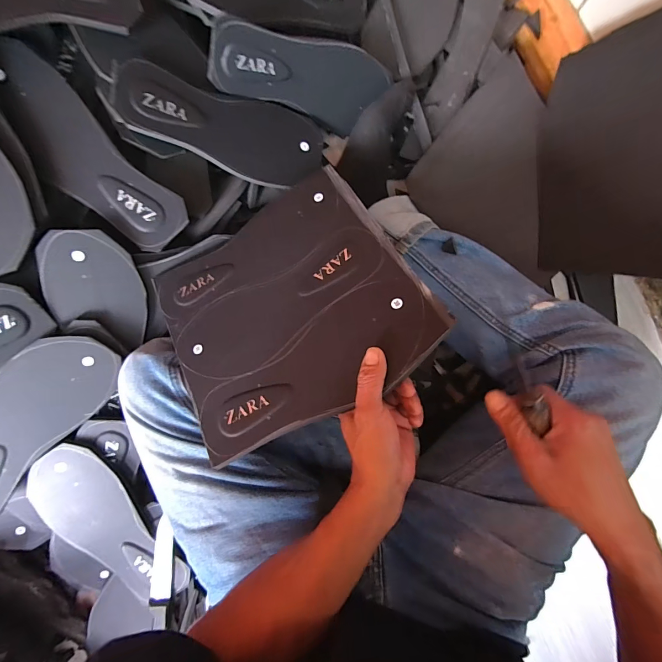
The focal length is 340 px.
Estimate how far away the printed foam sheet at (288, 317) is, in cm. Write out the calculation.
Edge pixels: (210, 462), (441, 305)
True size ≈ 29.8 cm
Size in pixels = √((441 − 210)² + (462 − 305)²) = 279 px
Distance = focal length × true size ÷ size in pixels = 340 × 29.8 ÷ 279 = 36.3 cm
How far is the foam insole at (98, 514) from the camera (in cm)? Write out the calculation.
Edge pixels: (31, 466), (149, 596)
True size ≈ 22.7 cm
Size in pixels = √((149 − 31)² + (596 − 466)²) = 176 px
Distance = focal length × true size ÷ size in pixels = 340 × 22.7 ÷ 176 = 43.9 cm
